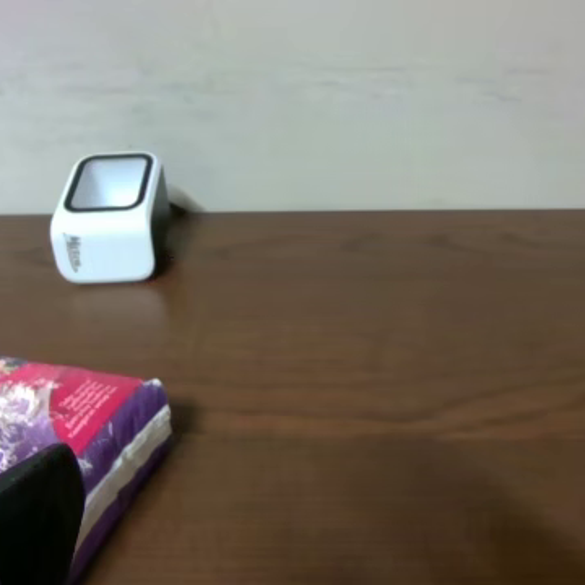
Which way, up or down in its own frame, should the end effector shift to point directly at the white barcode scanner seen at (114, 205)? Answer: down
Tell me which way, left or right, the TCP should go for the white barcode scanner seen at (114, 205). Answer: left
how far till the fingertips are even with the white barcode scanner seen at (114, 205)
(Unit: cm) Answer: 38.8 centimetres
